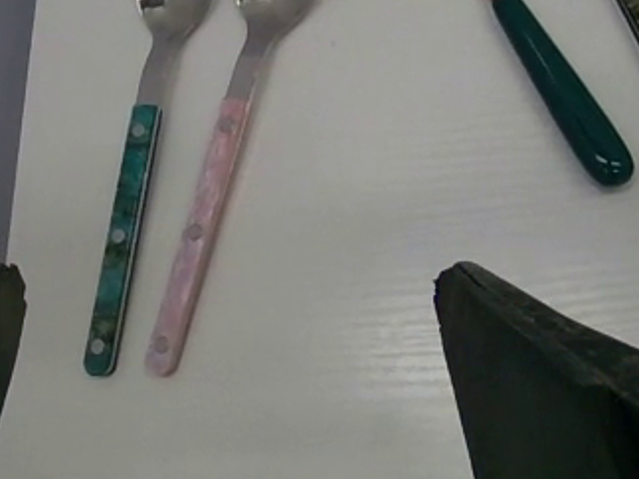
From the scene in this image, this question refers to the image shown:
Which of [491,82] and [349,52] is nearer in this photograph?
[491,82]

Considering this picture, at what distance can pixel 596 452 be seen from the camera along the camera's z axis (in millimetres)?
86

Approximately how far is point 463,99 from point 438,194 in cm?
3.9

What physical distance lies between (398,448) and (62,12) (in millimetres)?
258

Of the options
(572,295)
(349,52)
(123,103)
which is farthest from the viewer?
(123,103)

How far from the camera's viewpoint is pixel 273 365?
29.6cm

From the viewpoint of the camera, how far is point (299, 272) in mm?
302

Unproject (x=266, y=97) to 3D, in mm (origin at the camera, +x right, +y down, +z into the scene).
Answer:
(-23, -60, 324)

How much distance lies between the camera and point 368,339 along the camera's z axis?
0.288 metres

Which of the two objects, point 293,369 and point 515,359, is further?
point 293,369

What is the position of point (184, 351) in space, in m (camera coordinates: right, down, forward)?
(-0.054, 0.044, 0.308)

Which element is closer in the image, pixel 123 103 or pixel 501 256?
pixel 501 256

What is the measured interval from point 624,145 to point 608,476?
0.685 feet

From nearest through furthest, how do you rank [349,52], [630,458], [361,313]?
[630,458] → [361,313] → [349,52]

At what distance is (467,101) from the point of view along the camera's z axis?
0.298 meters

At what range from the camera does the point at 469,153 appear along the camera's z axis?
0.293 metres

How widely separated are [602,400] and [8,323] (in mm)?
104

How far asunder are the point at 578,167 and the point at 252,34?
14.3cm

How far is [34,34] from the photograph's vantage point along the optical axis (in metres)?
0.372

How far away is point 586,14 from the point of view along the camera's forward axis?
292mm

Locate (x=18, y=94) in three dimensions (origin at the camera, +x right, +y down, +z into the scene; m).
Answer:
(-0.151, -0.073, 0.375)

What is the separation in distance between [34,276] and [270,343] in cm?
11.7

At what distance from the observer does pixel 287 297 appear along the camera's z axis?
0.988 ft
